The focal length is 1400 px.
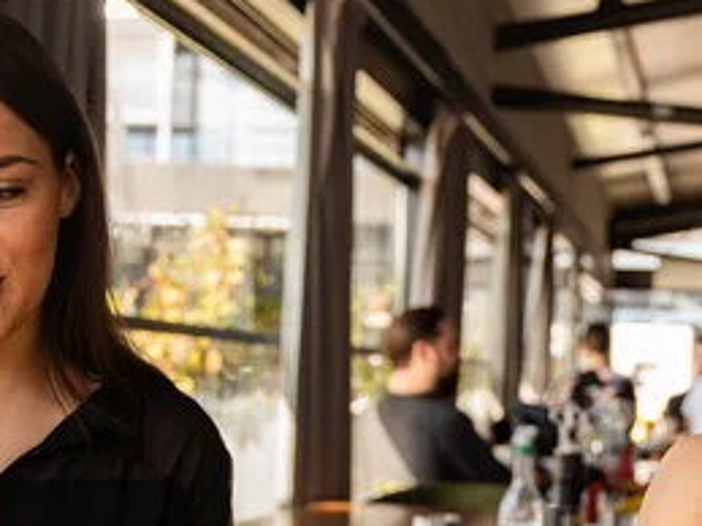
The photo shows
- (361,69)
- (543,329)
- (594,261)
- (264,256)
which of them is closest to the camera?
(264,256)

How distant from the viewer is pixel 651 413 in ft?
54.5

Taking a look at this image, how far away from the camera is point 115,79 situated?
416 cm

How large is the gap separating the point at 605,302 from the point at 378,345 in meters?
11.5

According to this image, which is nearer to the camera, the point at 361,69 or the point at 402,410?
the point at 402,410

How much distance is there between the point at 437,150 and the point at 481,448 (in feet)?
8.83

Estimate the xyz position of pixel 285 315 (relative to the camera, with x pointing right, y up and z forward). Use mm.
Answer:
(-229, -191, 5081)

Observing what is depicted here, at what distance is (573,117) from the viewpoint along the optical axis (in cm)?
1255

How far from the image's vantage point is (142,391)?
1.75 metres

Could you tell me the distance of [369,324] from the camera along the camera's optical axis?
7.33m

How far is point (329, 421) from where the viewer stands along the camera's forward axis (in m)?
5.16

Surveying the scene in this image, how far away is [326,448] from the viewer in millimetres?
5131

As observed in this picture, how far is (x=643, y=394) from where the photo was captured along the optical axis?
1860 centimetres

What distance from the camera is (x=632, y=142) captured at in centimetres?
1372

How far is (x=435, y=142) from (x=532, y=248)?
17.6ft

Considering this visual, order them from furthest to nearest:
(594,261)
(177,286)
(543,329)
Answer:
(594,261) > (543,329) > (177,286)

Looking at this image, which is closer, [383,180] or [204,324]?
[204,324]

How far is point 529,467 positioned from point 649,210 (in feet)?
48.4

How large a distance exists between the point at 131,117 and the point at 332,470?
62.2 inches

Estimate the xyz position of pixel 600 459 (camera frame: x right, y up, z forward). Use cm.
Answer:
(74, -58, 408)

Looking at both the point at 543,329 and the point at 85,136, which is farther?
the point at 543,329

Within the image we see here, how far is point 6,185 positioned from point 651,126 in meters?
11.1

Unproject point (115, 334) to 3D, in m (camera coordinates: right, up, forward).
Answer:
(-0.29, -0.09, 1.80)
